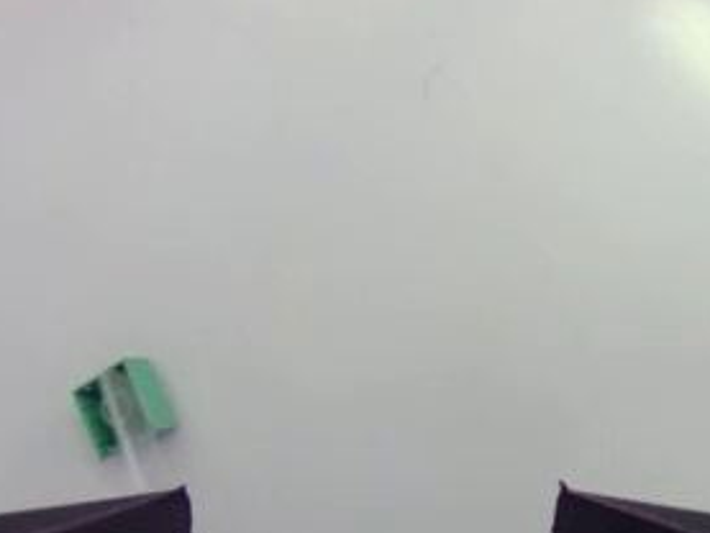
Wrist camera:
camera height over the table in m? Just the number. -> 0.217
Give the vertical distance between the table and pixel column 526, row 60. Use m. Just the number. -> 0.000
